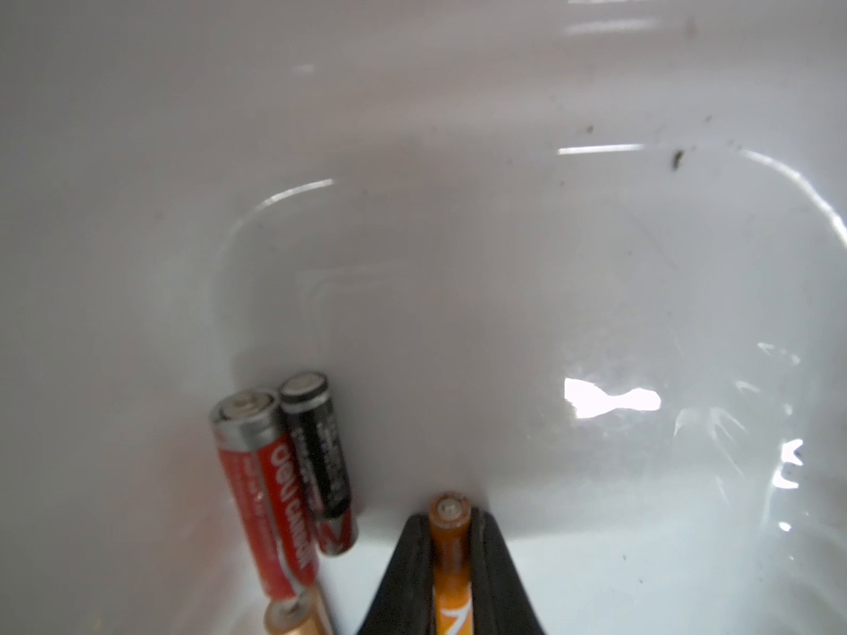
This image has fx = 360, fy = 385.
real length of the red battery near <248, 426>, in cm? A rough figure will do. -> 5 centimetres
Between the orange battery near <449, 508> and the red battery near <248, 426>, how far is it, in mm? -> 49 millimetres
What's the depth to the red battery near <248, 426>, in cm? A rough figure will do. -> 7 centimetres
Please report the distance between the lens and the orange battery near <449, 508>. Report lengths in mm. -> 88 millimetres
